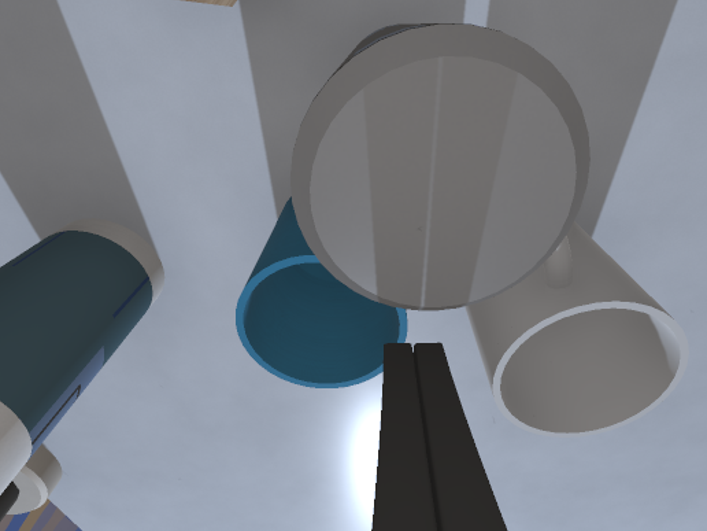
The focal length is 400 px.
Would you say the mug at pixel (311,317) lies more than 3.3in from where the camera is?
yes
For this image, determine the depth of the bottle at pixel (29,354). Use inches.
approximately 6.1in
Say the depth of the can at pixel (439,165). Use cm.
approximately 6.4cm
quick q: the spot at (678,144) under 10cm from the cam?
no
